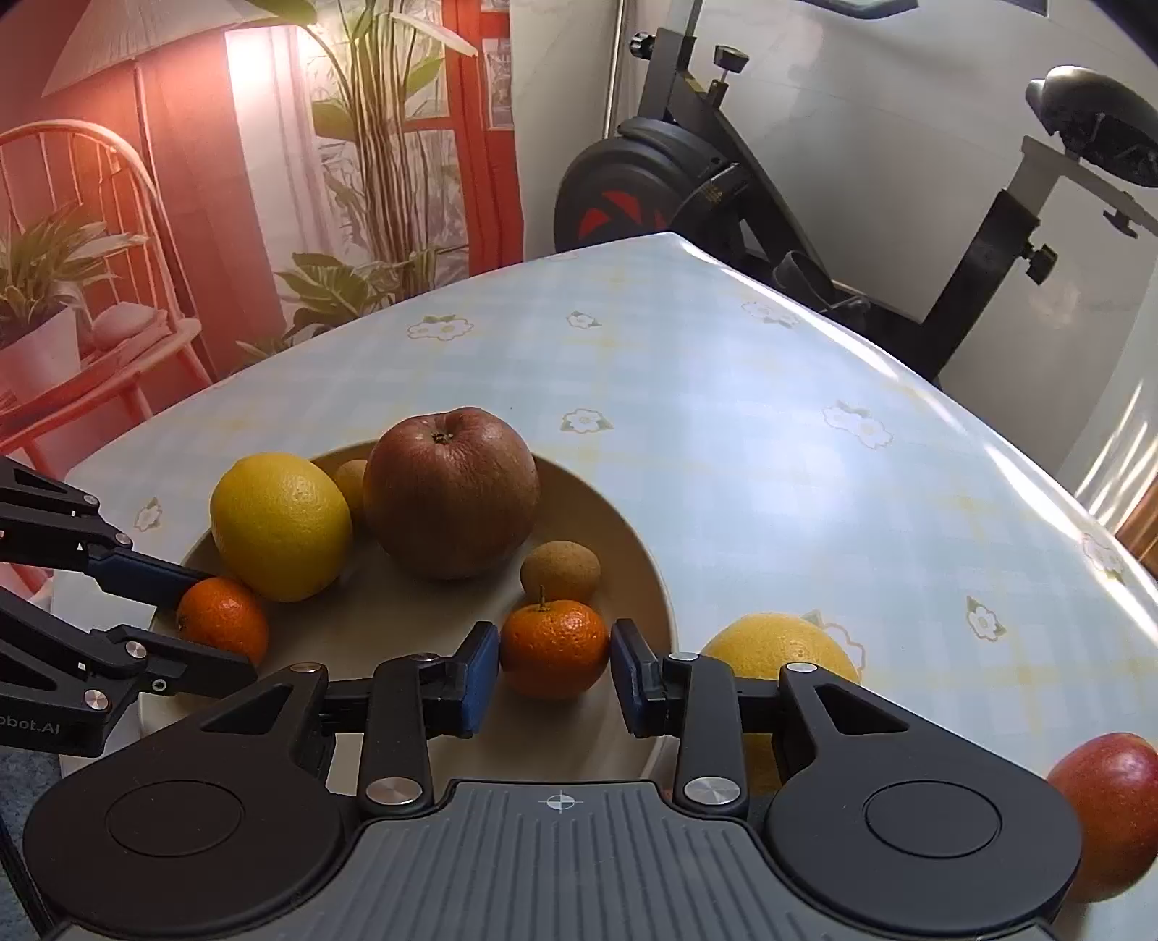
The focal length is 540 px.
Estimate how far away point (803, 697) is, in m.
0.08
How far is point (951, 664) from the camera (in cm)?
18.0
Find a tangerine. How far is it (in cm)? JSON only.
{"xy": [218, 612], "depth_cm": 16.2}
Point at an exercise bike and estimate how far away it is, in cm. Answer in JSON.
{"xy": [677, 168], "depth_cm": 75.3}
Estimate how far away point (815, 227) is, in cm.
88.8
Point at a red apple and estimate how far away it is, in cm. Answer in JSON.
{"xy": [452, 481], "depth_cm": 17.7}
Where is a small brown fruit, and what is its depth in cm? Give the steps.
Location: (564, 570)
Edge pixels: (521, 568), (600, 573)
Span in pixels = √((600 − 521)² + (573 − 568)²) = 79 px
Real span ≈ 2.9 cm
Depth = focal length × real span ÷ span in pixels = 540 × 2.9 ÷ 79 = 19.8 cm
